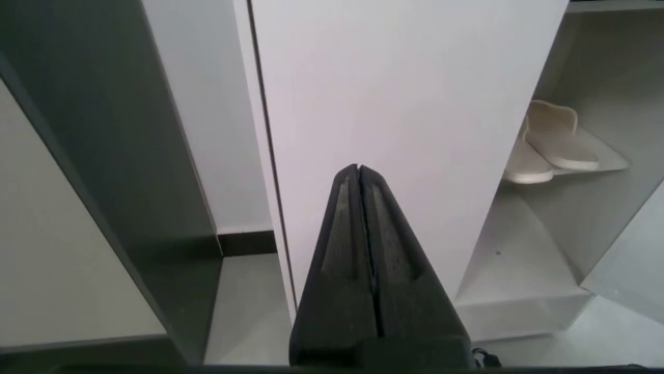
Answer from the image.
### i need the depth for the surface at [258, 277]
71.3 centimetres

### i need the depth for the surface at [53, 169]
29.7 centimetres

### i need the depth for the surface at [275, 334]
61.9 centimetres

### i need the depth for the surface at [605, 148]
46.0 centimetres

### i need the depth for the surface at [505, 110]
29.6 centimetres

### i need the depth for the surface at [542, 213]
61.1 centimetres

